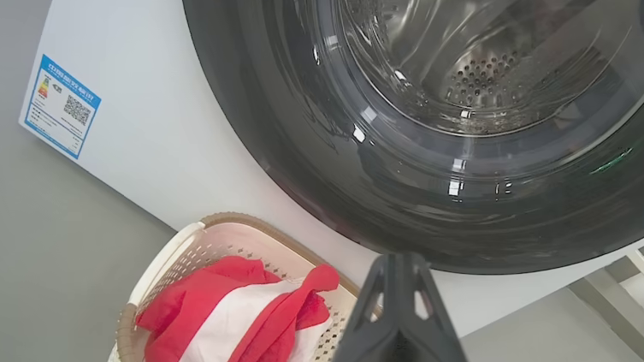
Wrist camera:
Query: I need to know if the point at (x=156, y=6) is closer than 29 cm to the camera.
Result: no
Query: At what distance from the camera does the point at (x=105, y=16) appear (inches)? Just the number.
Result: 18.2
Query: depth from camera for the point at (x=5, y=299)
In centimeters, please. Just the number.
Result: 45.9
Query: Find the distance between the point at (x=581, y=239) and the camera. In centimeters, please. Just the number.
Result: 37.9
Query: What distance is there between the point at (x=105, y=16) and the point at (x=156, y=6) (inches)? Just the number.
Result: 2.4
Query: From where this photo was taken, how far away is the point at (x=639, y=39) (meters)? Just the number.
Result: 0.311
